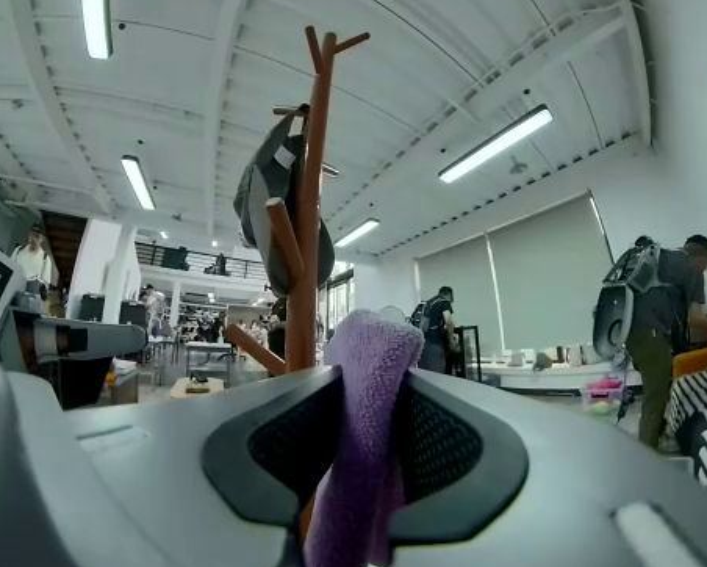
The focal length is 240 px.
Prompt: Please give distance of the soft purple cloth at column 358, row 456 from the spot at pixel column 291, row 79. No need to be exact. Reply in plain English.
Response: Between the soft purple cloth at column 358, row 456 and the spot at pixel column 291, row 79, the distance is 2.1 metres.

Prompt: Say whether the spot at pixel column 196, row 151 is located less than 1 metre from the camera that shot this.
Response: No.

Prompt: How far does the spot at pixel column 362, row 177 lie from the point of view of this shot? No need to be exact. Reply in plain English.
Response: From where the picture was taken, the spot at pixel column 362, row 177 is about 2.7 metres away.

Prompt: Compared with the spot at pixel column 398, row 216, is the soft purple cloth at column 358, row 456 closer to the camera?
Response: Yes.

